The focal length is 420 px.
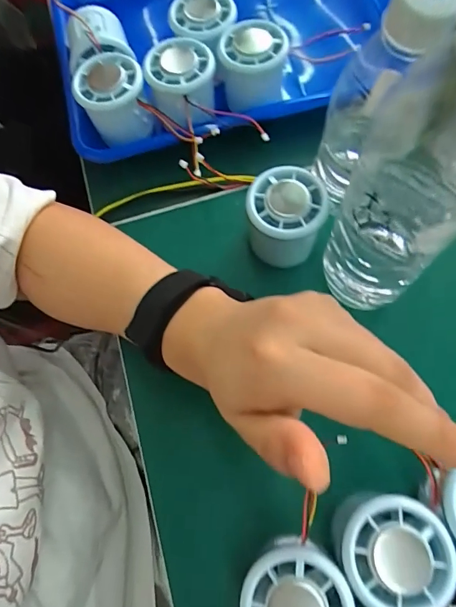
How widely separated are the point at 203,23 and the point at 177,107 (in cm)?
7.2

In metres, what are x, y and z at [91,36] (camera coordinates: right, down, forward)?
(-0.116, -0.228, 0.355)

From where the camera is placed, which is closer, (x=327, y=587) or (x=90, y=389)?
(x=327, y=587)

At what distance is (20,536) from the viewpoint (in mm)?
279

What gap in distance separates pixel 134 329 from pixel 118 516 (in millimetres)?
233

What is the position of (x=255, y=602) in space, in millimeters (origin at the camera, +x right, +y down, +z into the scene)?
(14, 155, 216)

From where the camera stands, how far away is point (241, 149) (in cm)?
34.5

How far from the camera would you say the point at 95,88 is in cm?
33.3

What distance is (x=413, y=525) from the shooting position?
221 mm

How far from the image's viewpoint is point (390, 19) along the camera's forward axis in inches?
7.60

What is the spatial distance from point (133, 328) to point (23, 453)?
0.151 metres

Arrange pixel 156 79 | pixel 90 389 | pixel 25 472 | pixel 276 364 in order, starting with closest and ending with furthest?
pixel 276 364 → pixel 25 472 → pixel 156 79 → pixel 90 389

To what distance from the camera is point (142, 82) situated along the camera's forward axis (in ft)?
1.105

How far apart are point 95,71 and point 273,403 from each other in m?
0.324

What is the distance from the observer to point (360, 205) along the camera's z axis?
8.41 inches

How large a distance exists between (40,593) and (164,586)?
4.58 inches

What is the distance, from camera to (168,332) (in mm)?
233

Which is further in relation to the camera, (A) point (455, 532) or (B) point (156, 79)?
(B) point (156, 79)

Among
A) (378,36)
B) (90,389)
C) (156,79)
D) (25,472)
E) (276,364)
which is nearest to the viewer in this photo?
(276,364)

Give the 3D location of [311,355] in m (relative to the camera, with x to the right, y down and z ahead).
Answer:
(0.032, 0.020, 0.160)

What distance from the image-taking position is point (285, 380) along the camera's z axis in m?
0.158

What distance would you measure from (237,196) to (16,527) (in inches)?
11.68

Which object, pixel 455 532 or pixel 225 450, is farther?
pixel 225 450
